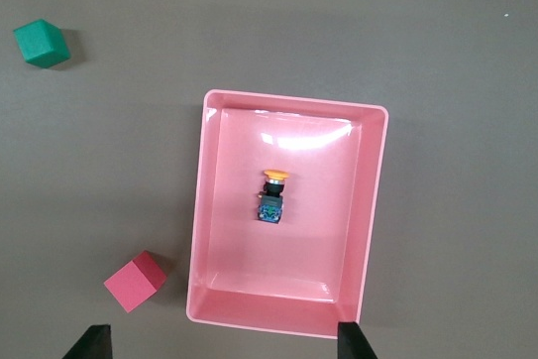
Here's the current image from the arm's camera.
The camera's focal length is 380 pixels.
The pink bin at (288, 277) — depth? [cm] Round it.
63 centimetres, roughly.
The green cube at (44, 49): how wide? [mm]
Approximately 65 millimetres.
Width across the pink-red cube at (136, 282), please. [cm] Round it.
Just about 8 centimetres.
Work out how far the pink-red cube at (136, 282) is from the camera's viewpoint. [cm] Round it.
The depth is 58 centimetres.
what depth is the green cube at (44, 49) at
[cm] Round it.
55 centimetres, roughly.
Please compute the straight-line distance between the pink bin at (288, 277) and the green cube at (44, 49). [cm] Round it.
That's roughly 51 centimetres.
